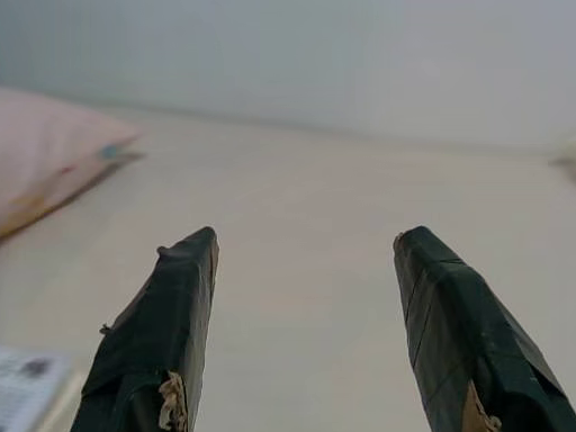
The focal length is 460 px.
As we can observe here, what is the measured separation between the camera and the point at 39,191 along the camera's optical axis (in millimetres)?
534

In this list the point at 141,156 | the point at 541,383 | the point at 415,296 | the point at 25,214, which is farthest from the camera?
the point at 141,156

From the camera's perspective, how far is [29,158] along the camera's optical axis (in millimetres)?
518

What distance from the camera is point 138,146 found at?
76.2cm

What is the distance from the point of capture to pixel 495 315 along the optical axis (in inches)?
2.85

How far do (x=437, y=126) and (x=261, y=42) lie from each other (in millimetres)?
352

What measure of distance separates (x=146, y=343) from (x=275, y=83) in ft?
2.689

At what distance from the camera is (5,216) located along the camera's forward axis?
1.612 feet

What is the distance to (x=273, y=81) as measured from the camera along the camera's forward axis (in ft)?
2.758

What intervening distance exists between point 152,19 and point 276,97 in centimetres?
27.6

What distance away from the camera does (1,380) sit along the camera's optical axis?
1.120ft

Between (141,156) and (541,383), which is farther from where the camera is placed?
(141,156)

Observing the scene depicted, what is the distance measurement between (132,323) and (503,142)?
871 millimetres

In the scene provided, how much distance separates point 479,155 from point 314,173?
0.306 metres

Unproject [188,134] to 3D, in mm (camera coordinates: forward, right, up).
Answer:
(817, -182, 149)

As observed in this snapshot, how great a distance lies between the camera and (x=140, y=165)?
0.716 metres

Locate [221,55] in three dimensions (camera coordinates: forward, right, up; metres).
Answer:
(0.836, -0.126, 0.301)

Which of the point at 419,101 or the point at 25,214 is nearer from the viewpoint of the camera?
the point at 25,214

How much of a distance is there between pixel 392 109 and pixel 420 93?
0.178 feet

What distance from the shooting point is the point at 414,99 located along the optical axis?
0.815 m

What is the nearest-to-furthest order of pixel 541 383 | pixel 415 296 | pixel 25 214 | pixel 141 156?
pixel 541 383, pixel 415 296, pixel 25 214, pixel 141 156

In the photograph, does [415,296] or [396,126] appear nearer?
[415,296]

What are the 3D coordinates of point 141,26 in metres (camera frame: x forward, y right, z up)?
(0.835, -0.281, 0.362)
